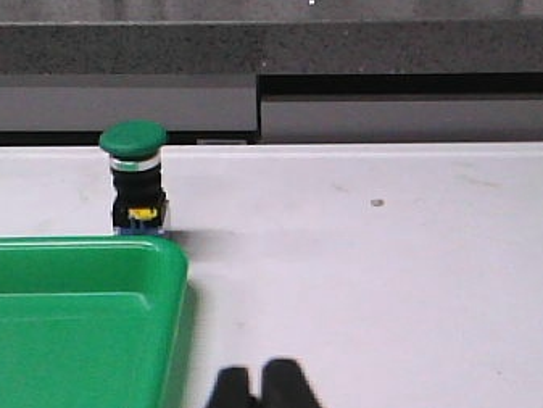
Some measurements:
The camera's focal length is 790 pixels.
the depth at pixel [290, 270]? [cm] 45.8 cm
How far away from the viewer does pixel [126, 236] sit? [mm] 443 mm
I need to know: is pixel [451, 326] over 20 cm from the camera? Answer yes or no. Yes
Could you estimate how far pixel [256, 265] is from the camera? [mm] 464 mm
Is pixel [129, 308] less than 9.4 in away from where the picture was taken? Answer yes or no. No
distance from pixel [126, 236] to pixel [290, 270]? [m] 0.096 m
